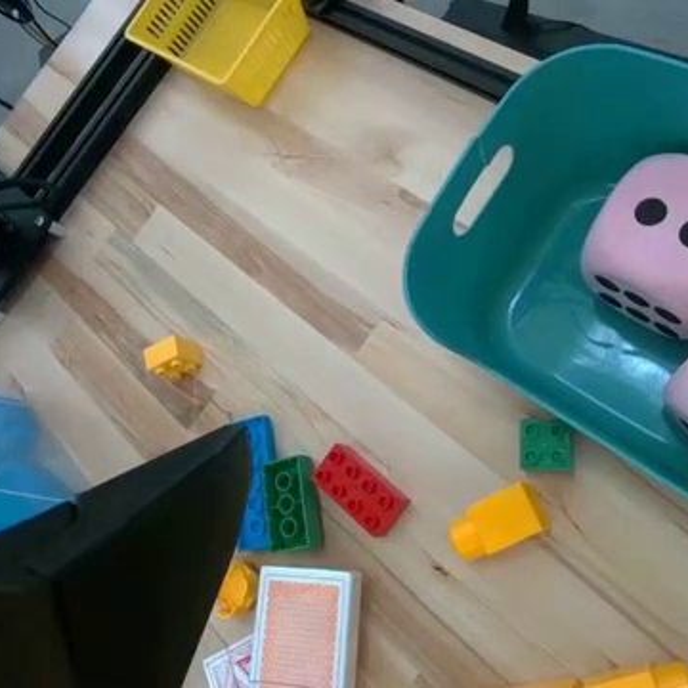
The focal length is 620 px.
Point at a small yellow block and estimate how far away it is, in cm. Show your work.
Location: (239, 599)
Endpoints: (230, 616), (247, 564)
Size in pixels = sqrt((247 - 230)^2 + (616 - 564)^2) = 55 px
True size ≈ 3.8 cm
Depth = focal length * true size / size in pixels = 620 * 3.8 / 55 = 42.8 cm
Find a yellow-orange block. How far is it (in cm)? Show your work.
Location: (503, 518)
Endpoints: (452, 540), (537, 504)
Size in pixels = sqrt((537 - 452)^2 + (540 - 504)^2) = 92 px
True size ≈ 5.8 cm
Depth = focal length * true size / size in pixels = 620 * 5.8 / 92 = 39.1 cm
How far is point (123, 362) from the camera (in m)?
0.553
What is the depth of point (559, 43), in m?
0.889
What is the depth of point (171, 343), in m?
0.501
